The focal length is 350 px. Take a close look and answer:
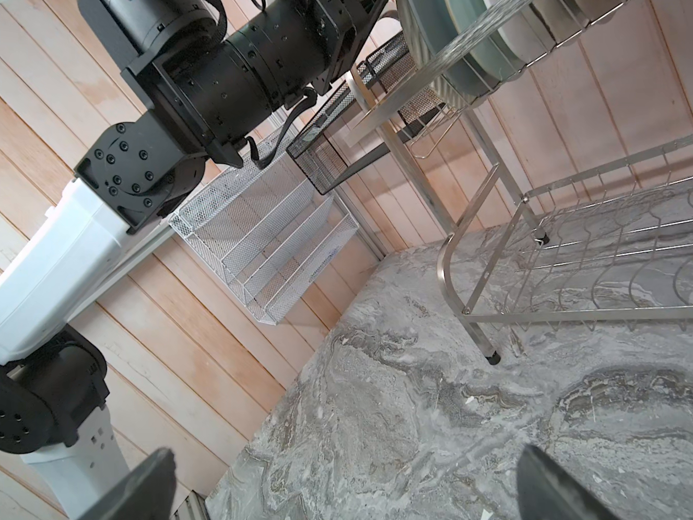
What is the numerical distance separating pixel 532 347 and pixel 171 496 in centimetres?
45.5

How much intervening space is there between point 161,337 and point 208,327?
0.099 m

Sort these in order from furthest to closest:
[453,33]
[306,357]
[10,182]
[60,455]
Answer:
1. [306,357]
2. [10,182]
3. [60,455]
4. [453,33]

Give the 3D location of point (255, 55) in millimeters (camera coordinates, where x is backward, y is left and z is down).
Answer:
(-248, 63, -132)

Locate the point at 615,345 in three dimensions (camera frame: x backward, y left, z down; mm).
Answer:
(-367, -285, 85)

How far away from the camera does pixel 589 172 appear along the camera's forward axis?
0.481m

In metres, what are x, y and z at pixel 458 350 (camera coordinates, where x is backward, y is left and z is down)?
(-0.528, -0.170, 0.128)

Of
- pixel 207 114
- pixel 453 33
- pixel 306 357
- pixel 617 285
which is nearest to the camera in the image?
pixel 207 114

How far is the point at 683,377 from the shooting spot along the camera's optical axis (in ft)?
1.000

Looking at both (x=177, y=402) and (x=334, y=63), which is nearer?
(x=334, y=63)

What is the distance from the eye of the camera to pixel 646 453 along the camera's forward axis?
0.929 ft

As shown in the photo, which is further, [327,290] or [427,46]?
[327,290]

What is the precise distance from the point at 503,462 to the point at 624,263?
0.278 metres

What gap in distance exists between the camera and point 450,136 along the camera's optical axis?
713 millimetres

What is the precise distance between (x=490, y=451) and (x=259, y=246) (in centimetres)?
61.7

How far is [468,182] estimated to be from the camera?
748 millimetres

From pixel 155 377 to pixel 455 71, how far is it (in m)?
0.805

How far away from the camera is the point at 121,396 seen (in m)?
0.738

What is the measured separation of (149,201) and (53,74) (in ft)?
2.410

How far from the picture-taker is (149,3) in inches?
9.22

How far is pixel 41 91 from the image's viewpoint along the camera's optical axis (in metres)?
0.729

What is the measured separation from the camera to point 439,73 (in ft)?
0.895

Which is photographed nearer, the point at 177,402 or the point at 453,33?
the point at 453,33
